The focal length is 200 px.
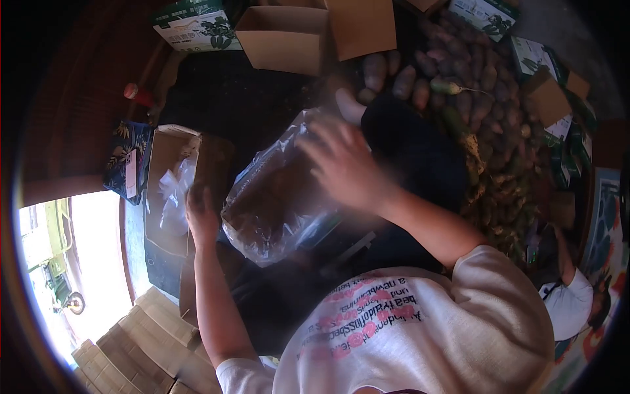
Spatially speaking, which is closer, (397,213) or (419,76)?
(397,213)

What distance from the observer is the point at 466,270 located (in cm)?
21.4

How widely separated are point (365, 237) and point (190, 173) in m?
0.622

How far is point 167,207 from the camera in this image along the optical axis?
0.419 metres

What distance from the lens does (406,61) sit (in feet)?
2.134

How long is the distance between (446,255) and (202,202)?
424 mm

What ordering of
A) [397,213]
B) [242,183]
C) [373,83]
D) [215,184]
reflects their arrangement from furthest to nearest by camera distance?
1. [373,83]
2. [215,184]
3. [242,183]
4. [397,213]

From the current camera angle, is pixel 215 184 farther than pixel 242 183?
Yes

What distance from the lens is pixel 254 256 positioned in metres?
0.359

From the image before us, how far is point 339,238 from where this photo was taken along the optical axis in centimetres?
73.1

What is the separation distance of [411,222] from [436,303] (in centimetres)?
11.9

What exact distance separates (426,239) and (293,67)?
0.669m

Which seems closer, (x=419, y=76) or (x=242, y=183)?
(x=242, y=183)

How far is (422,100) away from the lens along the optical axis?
2.036ft

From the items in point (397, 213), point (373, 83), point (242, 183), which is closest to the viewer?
point (397, 213)

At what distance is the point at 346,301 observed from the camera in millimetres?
298

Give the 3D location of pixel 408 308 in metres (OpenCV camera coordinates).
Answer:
(0.097, 0.139, 0.208)

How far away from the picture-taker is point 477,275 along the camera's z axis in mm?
187

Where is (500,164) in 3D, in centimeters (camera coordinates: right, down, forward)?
(76.6, -13.9, 65.6)

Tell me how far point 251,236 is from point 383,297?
258 mm

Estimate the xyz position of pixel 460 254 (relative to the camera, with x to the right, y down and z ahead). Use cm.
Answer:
(20.0, 9.0, 25.2)

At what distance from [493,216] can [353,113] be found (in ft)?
2.699

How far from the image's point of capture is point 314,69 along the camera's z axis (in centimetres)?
59.2
